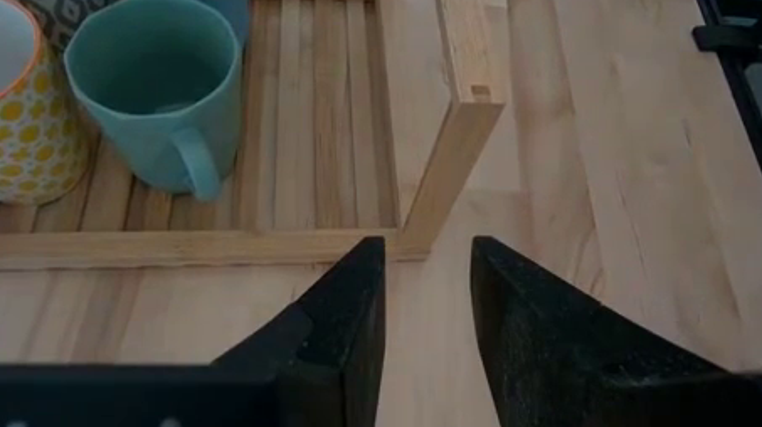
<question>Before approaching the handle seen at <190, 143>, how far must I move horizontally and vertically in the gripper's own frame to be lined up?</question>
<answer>left by 11.2 centimetres and down by 2.7 centimetres</answer>
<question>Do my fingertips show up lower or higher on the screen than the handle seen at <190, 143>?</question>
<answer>lower</answer>
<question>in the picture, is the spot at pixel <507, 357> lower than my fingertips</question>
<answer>yes</answer>
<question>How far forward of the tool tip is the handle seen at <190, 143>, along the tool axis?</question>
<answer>17.3 centimetres</answer>
